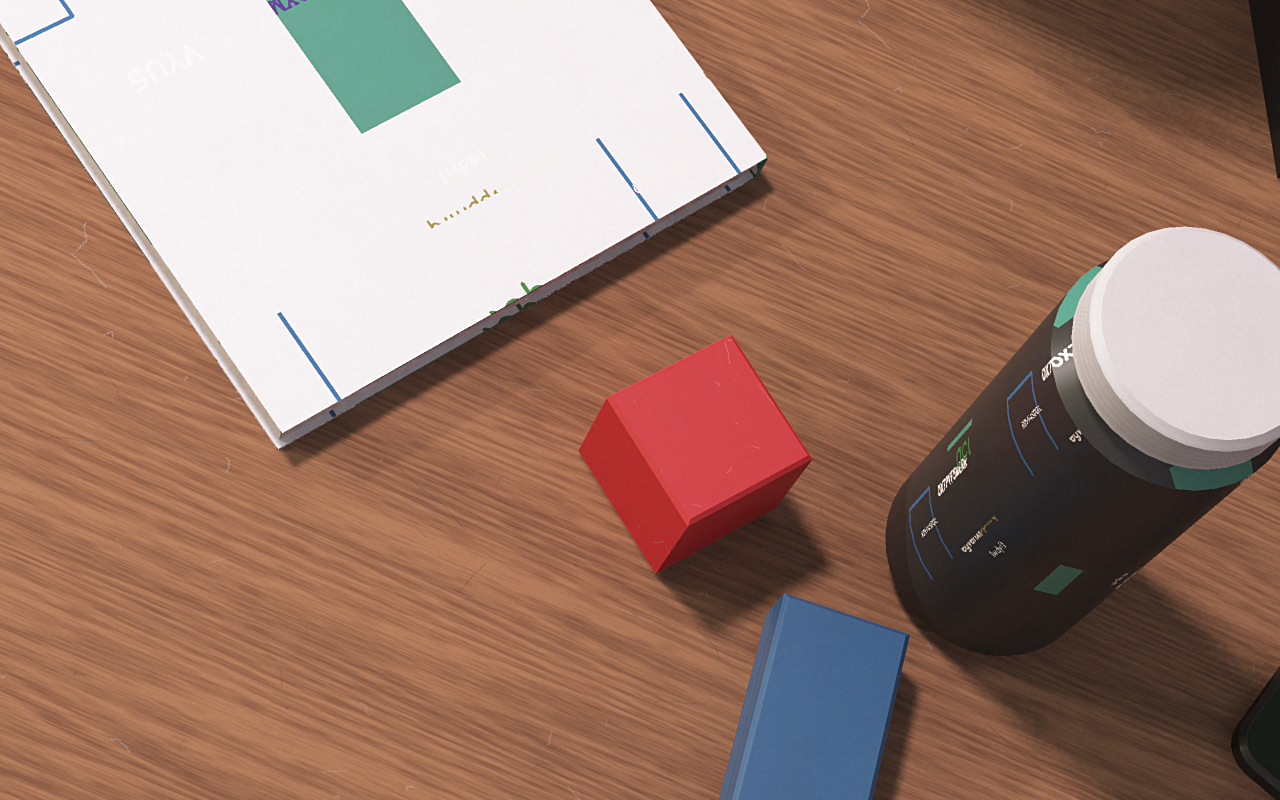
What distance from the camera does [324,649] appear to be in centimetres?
68.8

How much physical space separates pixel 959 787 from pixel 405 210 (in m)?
0.215

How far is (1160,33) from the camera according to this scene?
82.0 cm

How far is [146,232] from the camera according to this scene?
2.324 ft

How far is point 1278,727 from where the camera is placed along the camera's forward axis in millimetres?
729

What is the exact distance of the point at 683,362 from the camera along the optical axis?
2.287ft

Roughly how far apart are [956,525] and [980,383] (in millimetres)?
91

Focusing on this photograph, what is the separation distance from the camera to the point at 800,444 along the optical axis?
27.38 inches

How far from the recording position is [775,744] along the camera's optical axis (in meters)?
0.682

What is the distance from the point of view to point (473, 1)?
0.757m

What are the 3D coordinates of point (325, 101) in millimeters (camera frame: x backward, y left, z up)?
(-735, 86, 82)

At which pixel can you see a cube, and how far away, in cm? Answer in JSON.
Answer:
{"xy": [693, 453], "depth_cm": 68.8}

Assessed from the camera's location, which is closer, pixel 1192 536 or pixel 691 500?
pixel 691 500

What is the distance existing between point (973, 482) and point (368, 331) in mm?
166

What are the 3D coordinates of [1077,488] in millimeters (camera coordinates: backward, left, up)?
(-623, -102, -21)

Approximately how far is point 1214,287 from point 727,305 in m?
0.180

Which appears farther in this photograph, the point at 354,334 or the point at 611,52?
the point at 611,52

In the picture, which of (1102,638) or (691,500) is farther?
(1102,638)
